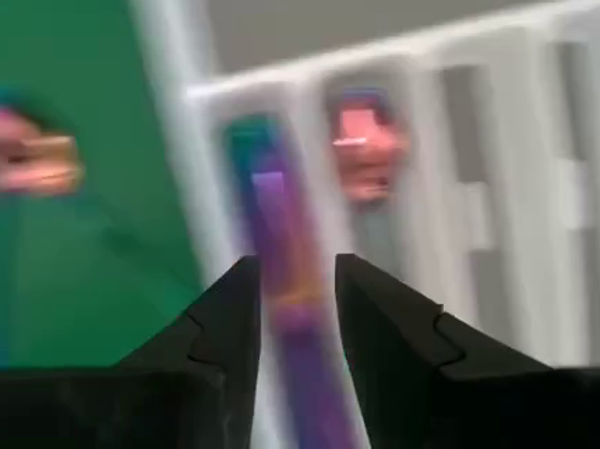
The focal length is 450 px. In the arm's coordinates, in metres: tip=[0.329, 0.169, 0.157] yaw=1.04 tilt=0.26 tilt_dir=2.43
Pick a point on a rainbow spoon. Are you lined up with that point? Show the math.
Rainbow spoon: pixel (274, 214)
Spot straight below the gripper: (264, 212)
Gap right in the image ~ 0.005 m
Gap up in the image ~ -0.001 m
Image right, in the arm's axes = (cos(yaw), sin(yaw)) = (cos(1.04), sin(1.04)) = (0.506, 0.862)
Image up, in the arm's axes = (-sin(yaw), cos(yaw)) = (-0.862, 0.506)
Move = gap right * image right + gap up * image up = 0.005 * (0.506, 0.862) + (-0.001) * (-0.862, 0.506) = (0.003, 0.004) m
Target = tip + move = (0.329, 0.169) + (0.003, 0.004) = (0.332, 0.173) m
Distance to move = sqrt(0.003**2 + 0.004**2) = 0.005 m
Lined up (within 0.02 m)? 0.005 < 0.02, so yes
